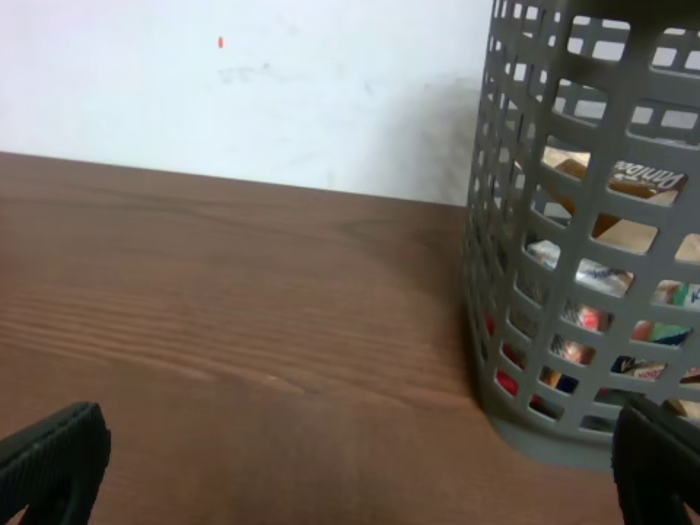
**Question:** Find the depth of the white wall seen at (228, 88). Give it in m.
**Answer:** 0.566

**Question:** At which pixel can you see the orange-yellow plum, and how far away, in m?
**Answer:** Orange-yellow plum not found

**Question:** Estimate how far the surface at (270, 480) lies from the surface at (222, 375) in the physical scene. Give it in m.
**Answer:** 0.088

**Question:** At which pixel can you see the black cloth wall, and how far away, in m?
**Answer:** No black cloth wall in this image

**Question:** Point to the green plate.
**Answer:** Not visible

**Question:** Please report the distance between the lens and the surface at (563, 309). Give it in m.
**Answer:** 0.227

